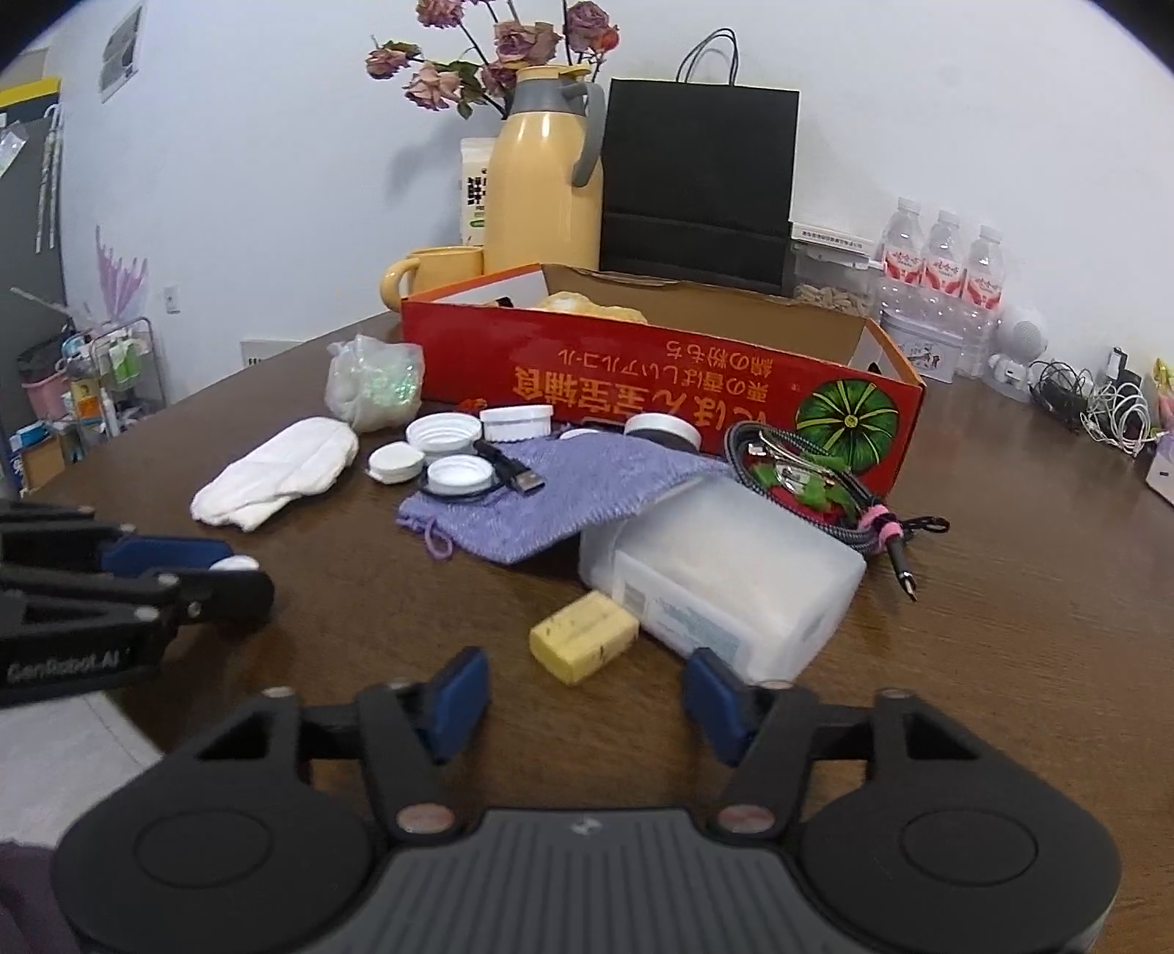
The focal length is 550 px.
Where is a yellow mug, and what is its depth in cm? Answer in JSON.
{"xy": [434, 272], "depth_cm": 57.3}
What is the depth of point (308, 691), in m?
0.16
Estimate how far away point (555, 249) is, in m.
0.55
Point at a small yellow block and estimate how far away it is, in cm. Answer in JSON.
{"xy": [585, 635], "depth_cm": 17.3}
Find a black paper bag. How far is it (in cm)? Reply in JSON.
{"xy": [698, 184], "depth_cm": 57.7}
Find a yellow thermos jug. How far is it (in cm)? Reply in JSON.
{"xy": [547, 191], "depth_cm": 51.4}
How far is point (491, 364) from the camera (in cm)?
32.8
